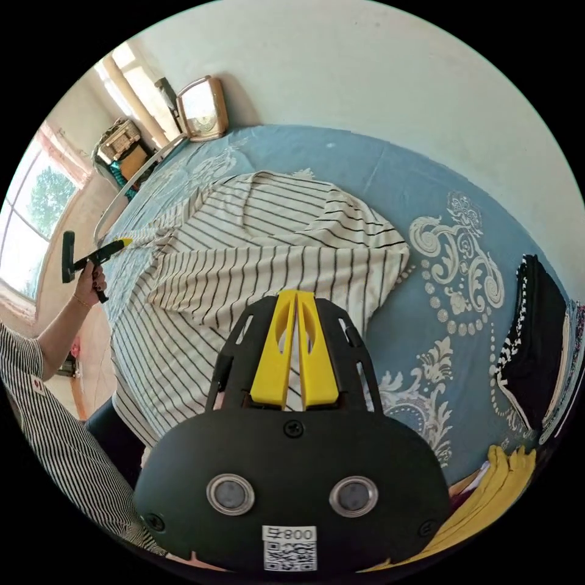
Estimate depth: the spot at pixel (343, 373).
6.7cm
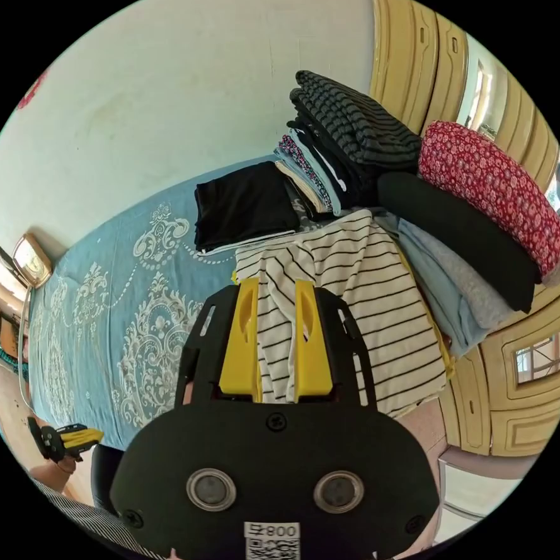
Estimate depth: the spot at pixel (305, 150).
52.9cm
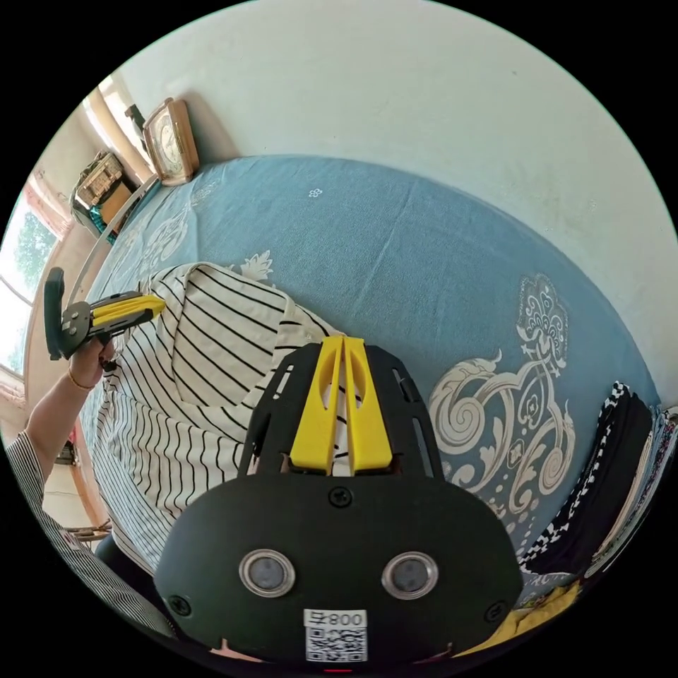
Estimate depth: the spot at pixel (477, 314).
20.3cm
